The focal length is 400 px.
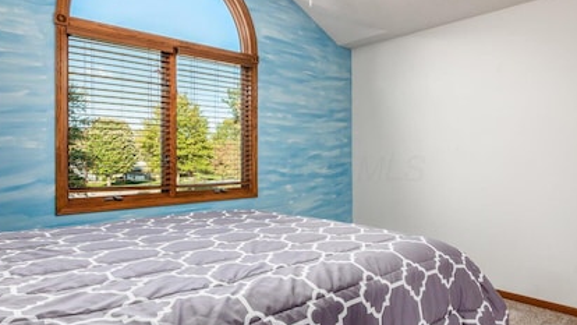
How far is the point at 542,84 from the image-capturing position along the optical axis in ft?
8.91

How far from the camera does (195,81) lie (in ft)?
10.8

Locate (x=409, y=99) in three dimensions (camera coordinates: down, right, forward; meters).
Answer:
(-0.58, 1.13, 3.62)

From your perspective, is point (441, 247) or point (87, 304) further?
point (441, 247)

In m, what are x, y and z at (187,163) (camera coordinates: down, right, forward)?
(0.01, -0.76, 3.23)

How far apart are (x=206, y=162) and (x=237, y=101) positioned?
0.59 metres

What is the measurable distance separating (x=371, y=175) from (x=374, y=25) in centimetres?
143

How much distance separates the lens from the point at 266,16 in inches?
140

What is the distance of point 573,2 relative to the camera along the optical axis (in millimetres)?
2568

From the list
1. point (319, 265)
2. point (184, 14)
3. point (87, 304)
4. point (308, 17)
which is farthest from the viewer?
point (308, 17)

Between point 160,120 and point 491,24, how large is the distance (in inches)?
105

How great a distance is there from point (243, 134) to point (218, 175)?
41 cm

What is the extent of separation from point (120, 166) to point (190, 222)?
35.2 inches

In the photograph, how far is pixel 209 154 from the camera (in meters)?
3.36

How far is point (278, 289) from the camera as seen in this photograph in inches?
43.9

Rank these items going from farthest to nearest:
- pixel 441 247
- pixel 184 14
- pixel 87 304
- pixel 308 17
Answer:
pixel 308 17, pixel 184 14, pixel 441 247, pixel 87 304

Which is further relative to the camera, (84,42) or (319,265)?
(84,42)

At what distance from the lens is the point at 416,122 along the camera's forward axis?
3569 millimetres

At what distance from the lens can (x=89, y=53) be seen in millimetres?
2782

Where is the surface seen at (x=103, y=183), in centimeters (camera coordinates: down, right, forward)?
(14, -121, 284)

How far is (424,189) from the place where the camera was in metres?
3.52

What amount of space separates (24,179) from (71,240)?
86 centimetres

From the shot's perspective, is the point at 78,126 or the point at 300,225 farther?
the point at 78,126
